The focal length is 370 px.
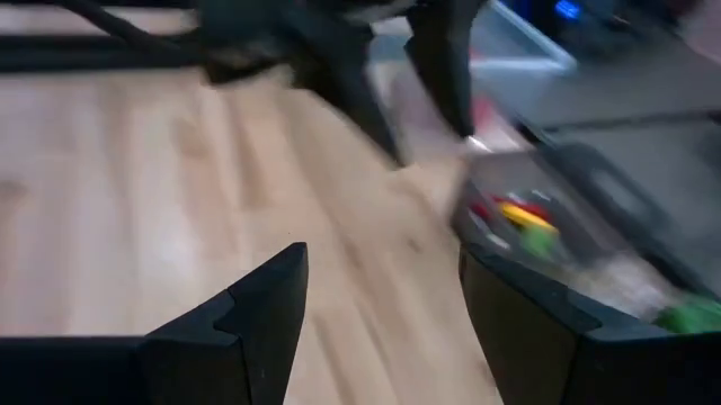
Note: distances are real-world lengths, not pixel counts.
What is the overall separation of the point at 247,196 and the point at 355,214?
0.388 feet

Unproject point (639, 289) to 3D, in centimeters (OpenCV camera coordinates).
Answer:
(31.9, 10.2, 41.1)

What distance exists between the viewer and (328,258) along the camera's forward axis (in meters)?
0.36

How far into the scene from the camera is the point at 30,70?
455 mm

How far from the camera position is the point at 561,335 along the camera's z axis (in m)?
0.06

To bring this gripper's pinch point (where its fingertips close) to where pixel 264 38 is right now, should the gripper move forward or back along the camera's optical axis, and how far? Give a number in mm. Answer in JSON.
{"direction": "forward", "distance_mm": 49}

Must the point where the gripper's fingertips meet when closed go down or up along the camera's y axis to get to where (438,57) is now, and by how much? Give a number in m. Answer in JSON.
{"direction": "up", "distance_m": 0.105}

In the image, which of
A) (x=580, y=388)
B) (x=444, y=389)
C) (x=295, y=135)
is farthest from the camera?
(x=295, y=135)

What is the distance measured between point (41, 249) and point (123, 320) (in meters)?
0.10

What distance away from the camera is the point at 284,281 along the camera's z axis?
0.257 feet

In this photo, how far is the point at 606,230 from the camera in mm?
422

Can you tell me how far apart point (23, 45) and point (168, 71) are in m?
0.17

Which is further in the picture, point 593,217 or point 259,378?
point 593,217

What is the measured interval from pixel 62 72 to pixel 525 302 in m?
0.60

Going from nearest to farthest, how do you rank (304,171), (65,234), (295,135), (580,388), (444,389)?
(580,388), (444,389), (65,234), (304,171), (295,135)

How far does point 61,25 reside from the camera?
0.53 m

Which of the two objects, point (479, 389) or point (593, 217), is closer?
point (479, 389)

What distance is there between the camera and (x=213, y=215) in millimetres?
368

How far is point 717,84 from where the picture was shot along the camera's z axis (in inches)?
91.19

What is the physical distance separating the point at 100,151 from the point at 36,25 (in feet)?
0.95

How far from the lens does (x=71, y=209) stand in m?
0.34

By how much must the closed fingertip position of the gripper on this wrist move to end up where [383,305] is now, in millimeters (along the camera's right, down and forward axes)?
(13, 79, 230)

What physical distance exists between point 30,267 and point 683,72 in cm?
323.7

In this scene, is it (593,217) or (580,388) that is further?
(593,217)

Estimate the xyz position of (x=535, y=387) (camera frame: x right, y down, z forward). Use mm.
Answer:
(35, 37, 72)

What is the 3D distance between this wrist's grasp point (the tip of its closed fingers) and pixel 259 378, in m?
0.05

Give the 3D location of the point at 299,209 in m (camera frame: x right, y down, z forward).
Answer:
(-0.064, 0.010, 0.394)
